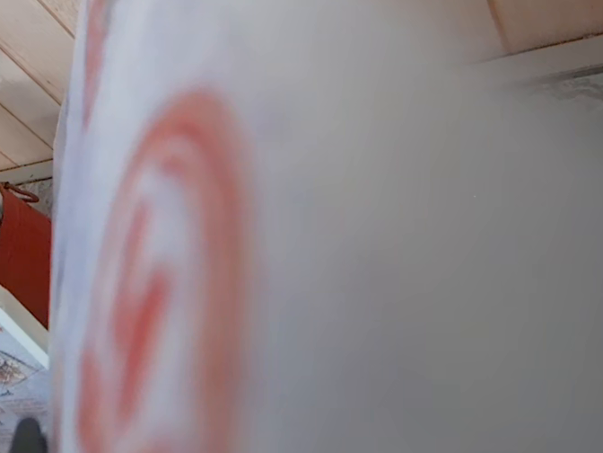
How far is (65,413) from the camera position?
0.098 m

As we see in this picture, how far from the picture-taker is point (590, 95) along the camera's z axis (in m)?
0.448

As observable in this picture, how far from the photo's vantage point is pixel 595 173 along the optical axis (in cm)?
43.5

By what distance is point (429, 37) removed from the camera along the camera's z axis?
484mm

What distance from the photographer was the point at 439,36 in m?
0.484
